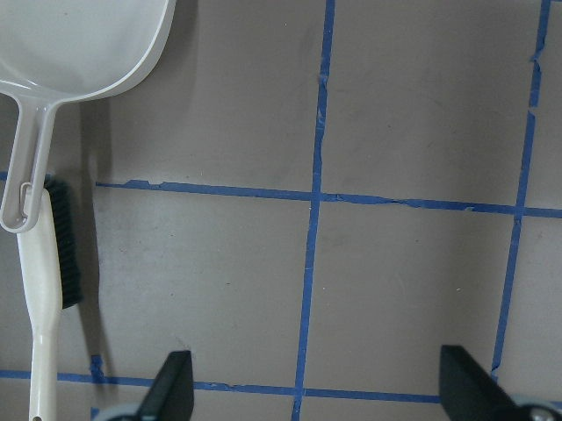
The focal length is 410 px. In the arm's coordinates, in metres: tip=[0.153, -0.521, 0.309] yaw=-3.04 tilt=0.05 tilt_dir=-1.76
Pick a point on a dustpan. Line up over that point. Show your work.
Dustpan: at (68, 50)
Where the gripper would land: (290, 244)
Gap right in the picture ~ -0.234 m
Gap up in the picture ~ 0.221 m
Picture right, in the arm's axes = (cos(yaw), sin(yaw)) = (cos(-3.04), sin(-3.04)) = (-0.995, -0.101)
Picture up, in the arm's axes = (-sin(yaw), cos(yaw)) = (0.101, -0.995)
Move = gap right * picture right + gap up * picture up = -0.234 * (-0.995, -0.101) + 0.221 * (0.101, -0.995) = (0.255, -0.196) m
Goal = tip + move = (0.153, -0.521) + (0.255, -0.196) = (0.408, -0.717) m
Distance to move = sqrt(0.255**2 + (-0.196)**2) = 0.322 m
Already lined up (within 0.02 m)? 0.322 >= 0.02, so no
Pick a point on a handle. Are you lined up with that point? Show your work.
Handle: at (33, 132)
Where the gripper would land: (290, 244)
Gap right in the picture ~ -0.243 m
Gap up in the picture ~ 0.125 m
Picture right, in the arm's axes = (cos(yaw), sin(yaw)) = (cos(-3.04), sin(-3.04)) = (-0.995, -0.101)
Picture up, in the arm's axes = (-sin(yaw), cos(yaw)) = (0.101, -0.995)
Move = gap right * picture right + gap up * picture up = -0.243 * (-0.995, -0.101) + 0.125 * (0.101, -0.995) = (0.254, -0.100) m
Goal = tip + move = (0.153, -0.521) + (0.254, -0.100) = (0.407, -0.621) m
Distance to move = sqrt(0.254**2 + (-0.100)**2) = 0.273 m
Lined up (within 0.02 m)? 0.273 >= 0.02, so no
